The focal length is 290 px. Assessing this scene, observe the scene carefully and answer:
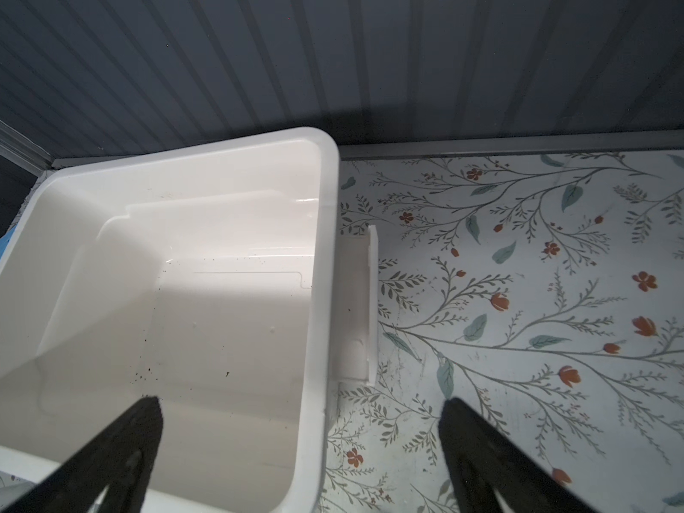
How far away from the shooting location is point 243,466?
0.966ft

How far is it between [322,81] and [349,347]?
1.029 feet

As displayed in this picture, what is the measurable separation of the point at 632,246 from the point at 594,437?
0.168 m

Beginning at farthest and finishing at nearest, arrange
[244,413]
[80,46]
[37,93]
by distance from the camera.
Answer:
1. [37,93]
2. [80,46]
3. [244,413]

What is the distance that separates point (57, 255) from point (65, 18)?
0.933 ft

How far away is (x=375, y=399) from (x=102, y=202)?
35.9 cm

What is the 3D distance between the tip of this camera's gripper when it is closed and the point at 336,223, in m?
0.111

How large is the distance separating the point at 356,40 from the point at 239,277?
0.295 m

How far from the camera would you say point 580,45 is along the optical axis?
0.985 ft

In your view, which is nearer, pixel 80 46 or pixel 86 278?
pixel 86 278

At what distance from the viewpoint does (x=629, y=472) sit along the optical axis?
25.7 centimetres

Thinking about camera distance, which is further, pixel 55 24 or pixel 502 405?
pixel 55 24

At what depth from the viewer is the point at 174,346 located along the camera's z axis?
0.355 meters

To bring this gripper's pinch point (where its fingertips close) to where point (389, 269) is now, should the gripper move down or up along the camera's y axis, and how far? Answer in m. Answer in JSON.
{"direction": "up", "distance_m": 0.034}

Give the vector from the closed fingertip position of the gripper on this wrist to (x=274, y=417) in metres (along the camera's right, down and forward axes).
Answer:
(-0.060, 0.115, 0.213)

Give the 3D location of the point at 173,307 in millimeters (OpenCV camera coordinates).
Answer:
(-237, 67, 375)

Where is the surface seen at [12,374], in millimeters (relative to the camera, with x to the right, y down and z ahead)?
(-308, 104, 228)

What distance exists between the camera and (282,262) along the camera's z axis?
367mm

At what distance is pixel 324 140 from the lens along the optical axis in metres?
0.206

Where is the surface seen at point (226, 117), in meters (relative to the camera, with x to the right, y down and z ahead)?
(-0.184, -0.205, 0.429)

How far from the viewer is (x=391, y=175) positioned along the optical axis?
15.35 inches

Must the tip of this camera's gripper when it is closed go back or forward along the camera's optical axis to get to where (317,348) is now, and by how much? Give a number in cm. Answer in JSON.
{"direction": "forward", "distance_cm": 6.1}

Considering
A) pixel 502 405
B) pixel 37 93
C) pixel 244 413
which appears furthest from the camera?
pixel 37 93

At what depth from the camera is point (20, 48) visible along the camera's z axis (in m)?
0.347

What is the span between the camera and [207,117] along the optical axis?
17.03 inches

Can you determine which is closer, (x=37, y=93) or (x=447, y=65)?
(x=447, y=65)

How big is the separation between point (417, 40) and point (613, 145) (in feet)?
0.811
